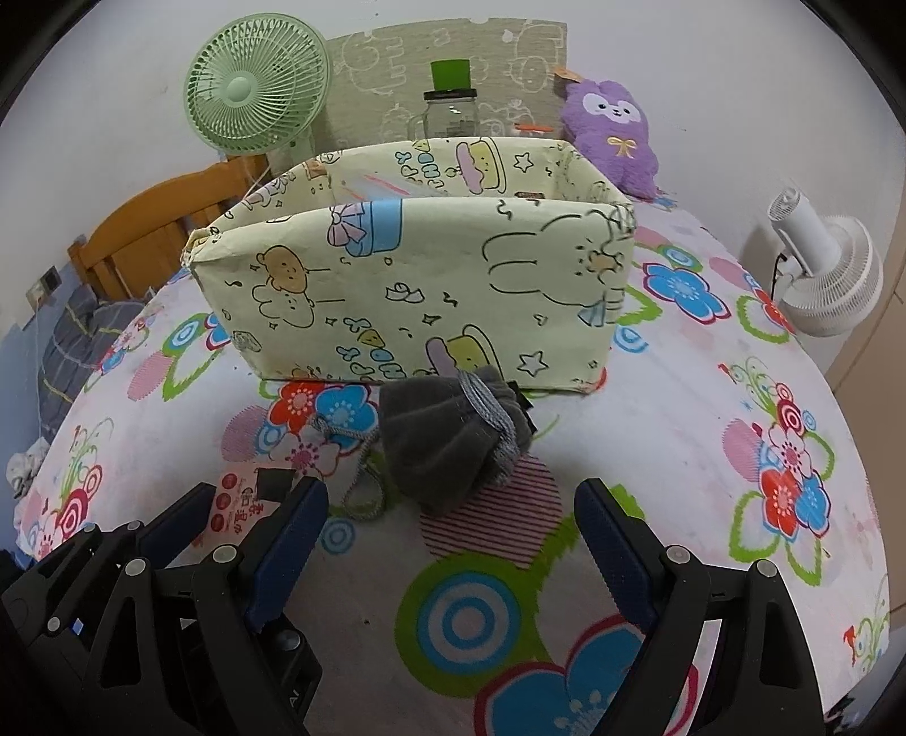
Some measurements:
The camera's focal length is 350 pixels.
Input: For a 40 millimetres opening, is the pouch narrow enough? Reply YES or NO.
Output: NO
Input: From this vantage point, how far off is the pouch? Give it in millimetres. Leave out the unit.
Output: 122
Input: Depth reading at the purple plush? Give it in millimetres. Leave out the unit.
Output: 340
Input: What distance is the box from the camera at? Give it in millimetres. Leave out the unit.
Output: 126
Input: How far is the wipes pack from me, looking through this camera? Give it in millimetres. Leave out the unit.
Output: 126
